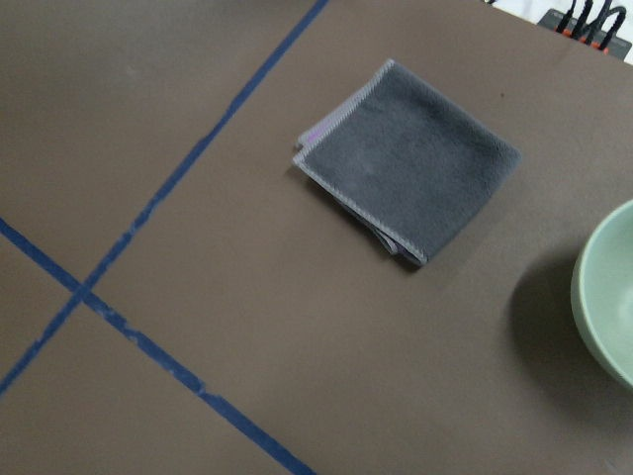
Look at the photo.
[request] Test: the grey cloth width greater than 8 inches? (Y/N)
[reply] N
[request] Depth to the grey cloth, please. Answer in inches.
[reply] 13.3
